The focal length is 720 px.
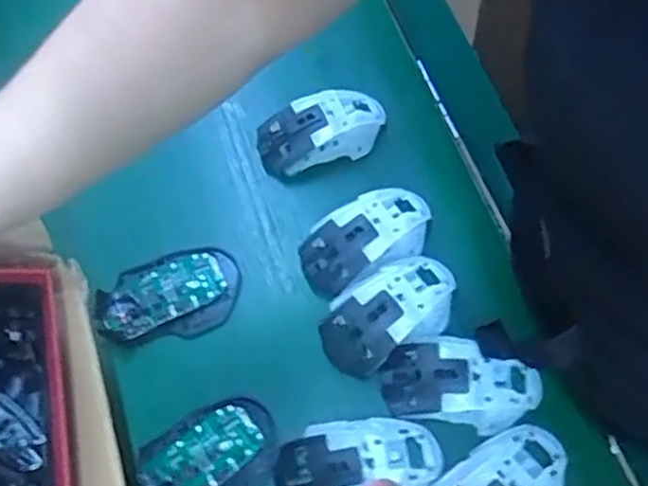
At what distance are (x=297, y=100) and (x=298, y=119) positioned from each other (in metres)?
0.02

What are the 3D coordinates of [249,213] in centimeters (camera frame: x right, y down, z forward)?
(-6.4, -2.5, 62.4)

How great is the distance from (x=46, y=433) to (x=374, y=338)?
0.23 m

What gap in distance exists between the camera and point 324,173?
2.139ft

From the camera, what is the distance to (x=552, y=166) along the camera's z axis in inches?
16.21

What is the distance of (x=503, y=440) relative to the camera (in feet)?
1.65

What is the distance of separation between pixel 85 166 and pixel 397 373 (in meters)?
0.29

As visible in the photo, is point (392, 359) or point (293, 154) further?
point (293, 154)

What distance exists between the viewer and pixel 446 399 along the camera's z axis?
512mm

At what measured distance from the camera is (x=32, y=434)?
42.9 centimetres

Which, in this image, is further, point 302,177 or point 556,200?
point 302,177

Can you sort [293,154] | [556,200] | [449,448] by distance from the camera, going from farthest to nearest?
[293,154], [449,448], [556,200]

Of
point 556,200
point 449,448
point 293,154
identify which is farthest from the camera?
point 293,154

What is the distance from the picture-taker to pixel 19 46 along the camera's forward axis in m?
0.90

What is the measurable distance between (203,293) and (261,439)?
128 millimetres

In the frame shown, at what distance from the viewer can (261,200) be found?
0.62m

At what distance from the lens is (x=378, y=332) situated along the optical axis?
537 mm

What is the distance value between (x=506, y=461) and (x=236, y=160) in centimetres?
34.4

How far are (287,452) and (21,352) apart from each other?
0.20m

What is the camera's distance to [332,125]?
619 mm

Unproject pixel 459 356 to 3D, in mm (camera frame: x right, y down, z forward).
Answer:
(99, 83, 527)

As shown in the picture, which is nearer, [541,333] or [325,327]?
[541,333]

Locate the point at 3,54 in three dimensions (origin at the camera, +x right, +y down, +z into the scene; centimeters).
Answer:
(-39.5, -23.2, 89.6)
